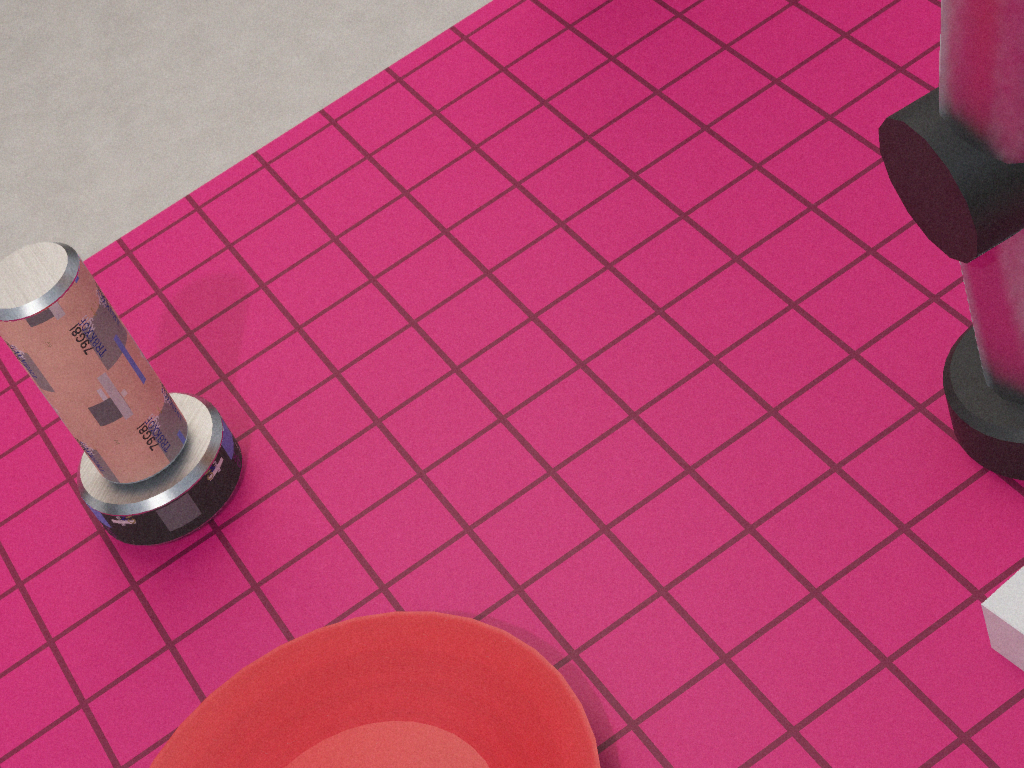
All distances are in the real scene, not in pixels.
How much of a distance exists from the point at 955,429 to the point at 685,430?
138 mm

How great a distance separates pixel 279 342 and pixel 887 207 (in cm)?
35.1

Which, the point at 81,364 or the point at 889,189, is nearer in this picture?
the point at 81,364

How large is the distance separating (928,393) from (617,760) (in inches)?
9.42

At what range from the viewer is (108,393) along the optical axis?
38.23 inches

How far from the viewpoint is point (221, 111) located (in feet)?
9.214

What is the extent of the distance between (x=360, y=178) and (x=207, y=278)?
11.2 cm

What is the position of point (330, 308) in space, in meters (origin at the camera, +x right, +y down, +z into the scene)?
(-0.105, -0.044, 1.121)

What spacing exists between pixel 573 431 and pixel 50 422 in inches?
12.98

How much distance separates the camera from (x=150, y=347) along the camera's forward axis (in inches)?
45.22

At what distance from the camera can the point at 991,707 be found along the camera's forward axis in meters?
0.814

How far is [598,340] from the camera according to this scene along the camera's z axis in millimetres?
1034

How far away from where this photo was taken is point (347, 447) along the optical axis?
1.039m

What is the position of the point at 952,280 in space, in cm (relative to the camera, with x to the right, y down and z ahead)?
(22.3, -5.2, 98.3)

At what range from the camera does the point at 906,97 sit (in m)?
1.088

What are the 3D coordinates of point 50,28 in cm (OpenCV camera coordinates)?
(-74.2, -57.2, 312.1)

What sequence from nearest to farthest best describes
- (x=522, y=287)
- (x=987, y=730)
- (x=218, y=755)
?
(x=987, y=730)
(x=218, y=755)
(x=522, y=287)

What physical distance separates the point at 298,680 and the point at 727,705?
20.7cm

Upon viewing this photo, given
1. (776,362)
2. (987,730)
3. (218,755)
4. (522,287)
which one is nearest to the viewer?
(987,730)

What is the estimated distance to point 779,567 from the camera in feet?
2.942

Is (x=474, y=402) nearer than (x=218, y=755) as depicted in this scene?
No

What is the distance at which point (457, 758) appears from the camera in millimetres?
876

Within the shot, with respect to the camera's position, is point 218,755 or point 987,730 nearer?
point 987,730
